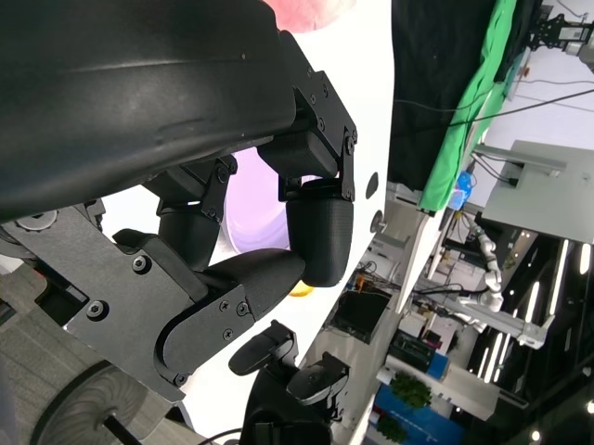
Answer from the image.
Question: Estimate the camera's range to the surface at 390,303. Measure in centimetres.
Answer: 296.9 centimeters

Question: Distance of the surface at 577,136 from camera < 100 centimeters?
Answer: no

Question: Need depth of the surface at 477,102 from the camera. Measure in centimetres.
Answer: 95.2 centimeters

Question: Which is closer: the surface at 448,89, the surface at 363,158?
Answer: the surface at 363,158

Question: camera to the surface at 208,353 distance pls
Measure in centimetres.
Answer: 9.6 centimeters

